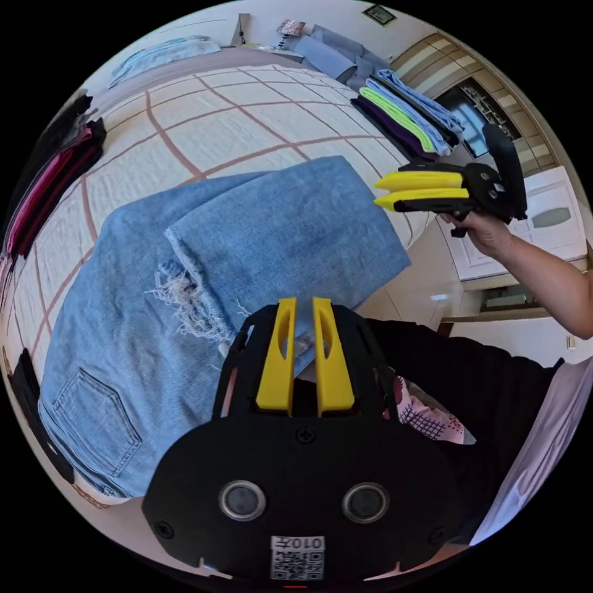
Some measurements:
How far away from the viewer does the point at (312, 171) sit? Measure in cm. Estimated at 23.8cm.
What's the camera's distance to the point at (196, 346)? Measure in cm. Maybe 18.4cm.
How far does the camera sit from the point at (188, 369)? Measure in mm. Somewhere near 176mm.
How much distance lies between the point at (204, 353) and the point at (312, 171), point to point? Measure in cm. About 31.4cm, straight-line.
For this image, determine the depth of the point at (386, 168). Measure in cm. I'd estimate 40.3cm.
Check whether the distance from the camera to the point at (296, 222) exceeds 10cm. Yes.
